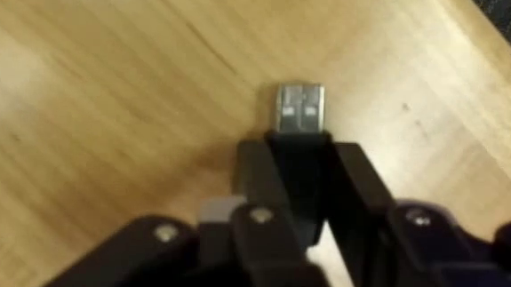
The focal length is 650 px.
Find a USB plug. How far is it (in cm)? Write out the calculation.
Pixel: (300, 110)
Endpoints: (298, 133), (299, 82)
Apparent size = sqrt((299 - 298)^2 + (133 - 82)^2) = 51 px
Real size: about 1.3 cm
Depth = focal length * real size / apparent size = 650 * 1.3 / 51 = 16.6 cm
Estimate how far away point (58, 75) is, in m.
0.164
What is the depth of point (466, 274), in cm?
10.1
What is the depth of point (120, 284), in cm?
10.3
